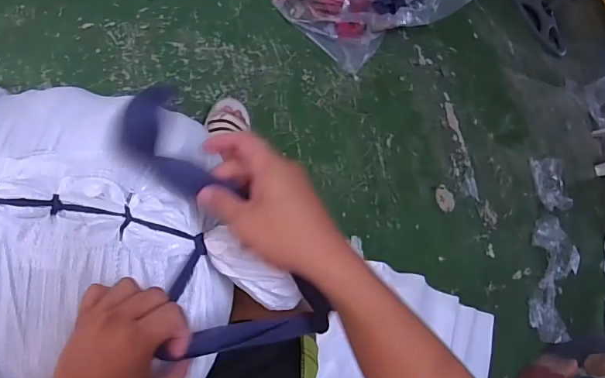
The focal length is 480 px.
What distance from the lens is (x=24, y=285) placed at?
332 millimetres

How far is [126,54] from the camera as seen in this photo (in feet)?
3.538

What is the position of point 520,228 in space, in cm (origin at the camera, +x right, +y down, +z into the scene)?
(85.6, 10.5, 171.8)

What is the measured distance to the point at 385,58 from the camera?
60.67 inches

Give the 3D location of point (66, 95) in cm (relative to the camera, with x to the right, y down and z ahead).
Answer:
(-23.0, -10.4, 43.5)

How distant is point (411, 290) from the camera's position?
1.139 metres

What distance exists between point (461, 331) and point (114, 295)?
3.761 ft

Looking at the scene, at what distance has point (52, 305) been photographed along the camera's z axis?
13.32 inches

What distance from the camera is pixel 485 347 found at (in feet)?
4.293

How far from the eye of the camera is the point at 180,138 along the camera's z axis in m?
0.448

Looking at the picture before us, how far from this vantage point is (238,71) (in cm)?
121.8

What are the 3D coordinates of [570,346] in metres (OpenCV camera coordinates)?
(1.174, 0.561, 1.710)

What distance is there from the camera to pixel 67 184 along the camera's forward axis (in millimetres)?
375

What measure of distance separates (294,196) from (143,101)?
0.516ft
